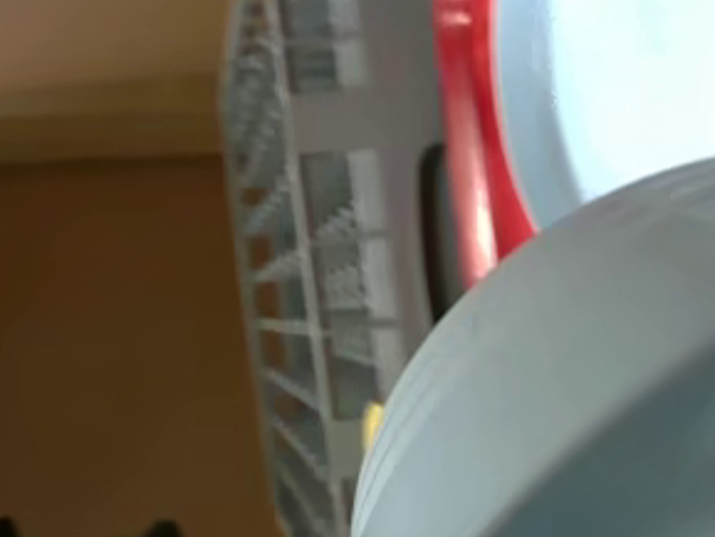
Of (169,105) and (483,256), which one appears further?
(169,105)

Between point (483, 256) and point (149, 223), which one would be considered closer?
point (483, 256)

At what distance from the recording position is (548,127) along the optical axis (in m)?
0.345

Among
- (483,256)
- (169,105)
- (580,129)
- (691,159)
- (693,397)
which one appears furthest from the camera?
(169,105)

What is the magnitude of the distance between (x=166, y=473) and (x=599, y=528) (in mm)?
999

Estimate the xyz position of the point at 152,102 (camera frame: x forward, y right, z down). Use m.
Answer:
(1.046, -0.265, -0.213)

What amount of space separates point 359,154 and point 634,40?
0.655 feet

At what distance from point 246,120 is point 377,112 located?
0.374 metres

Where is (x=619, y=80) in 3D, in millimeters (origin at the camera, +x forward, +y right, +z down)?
(298, 96, -68)

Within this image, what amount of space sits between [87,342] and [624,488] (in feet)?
3.409

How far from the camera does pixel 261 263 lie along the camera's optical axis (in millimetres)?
858

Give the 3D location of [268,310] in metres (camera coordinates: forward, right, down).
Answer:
(0.845, -0.094, 0.045)

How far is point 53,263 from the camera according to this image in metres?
1.089

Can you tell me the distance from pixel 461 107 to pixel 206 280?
2.425 ft

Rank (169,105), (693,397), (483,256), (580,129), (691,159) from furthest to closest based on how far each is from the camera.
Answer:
(169,105), (483,256), (580,129), (691,159), (693,397)

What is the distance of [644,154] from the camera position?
0.941ft

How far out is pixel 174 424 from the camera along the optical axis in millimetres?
1063

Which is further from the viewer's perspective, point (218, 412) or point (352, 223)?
point (218, 412)

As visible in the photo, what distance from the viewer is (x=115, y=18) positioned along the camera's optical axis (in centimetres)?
83.4

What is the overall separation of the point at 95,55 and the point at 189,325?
1.232 ft

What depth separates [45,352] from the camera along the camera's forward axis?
3.484 ft

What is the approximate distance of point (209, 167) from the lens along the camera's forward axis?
3.790 ft

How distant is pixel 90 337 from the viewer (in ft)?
3.523
